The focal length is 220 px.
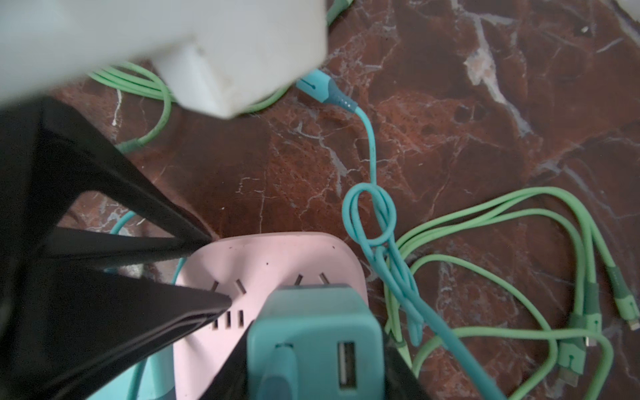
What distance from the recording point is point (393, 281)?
0.112 m

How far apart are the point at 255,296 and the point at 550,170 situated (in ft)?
0.665

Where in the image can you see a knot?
[374,222]

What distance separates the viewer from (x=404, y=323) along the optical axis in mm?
143

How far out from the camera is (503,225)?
14.9 centimetres

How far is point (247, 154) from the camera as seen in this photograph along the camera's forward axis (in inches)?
5.81

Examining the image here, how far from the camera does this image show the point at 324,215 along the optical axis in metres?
0.146

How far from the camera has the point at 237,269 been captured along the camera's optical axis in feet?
0.372

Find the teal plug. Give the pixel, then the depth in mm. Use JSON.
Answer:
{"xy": [312, 312], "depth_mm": 71}

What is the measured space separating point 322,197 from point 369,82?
80 mm

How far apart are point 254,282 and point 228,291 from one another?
14mm

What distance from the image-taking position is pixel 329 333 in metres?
0.066

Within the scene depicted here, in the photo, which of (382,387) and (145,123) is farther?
(145,123)

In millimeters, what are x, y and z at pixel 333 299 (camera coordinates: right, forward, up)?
(8, 84, -34)

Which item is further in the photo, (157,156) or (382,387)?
(157,156)

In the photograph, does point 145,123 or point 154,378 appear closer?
point 154,378

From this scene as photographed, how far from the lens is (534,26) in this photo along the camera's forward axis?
0.157m

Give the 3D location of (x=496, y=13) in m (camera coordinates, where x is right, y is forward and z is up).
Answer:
(0.129, 0.157, 0.123)

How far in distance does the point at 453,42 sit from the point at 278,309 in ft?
0.630
